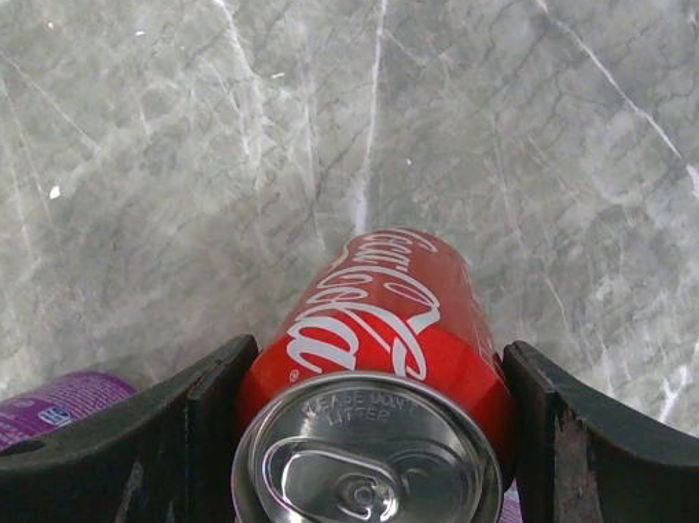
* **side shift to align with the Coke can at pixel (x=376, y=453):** Left 0.002 m
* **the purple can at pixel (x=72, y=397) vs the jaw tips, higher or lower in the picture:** Lower
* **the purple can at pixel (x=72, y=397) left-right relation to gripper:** Left
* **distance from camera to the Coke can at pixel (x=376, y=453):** 0.103 m
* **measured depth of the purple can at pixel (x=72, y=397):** 0.206 m
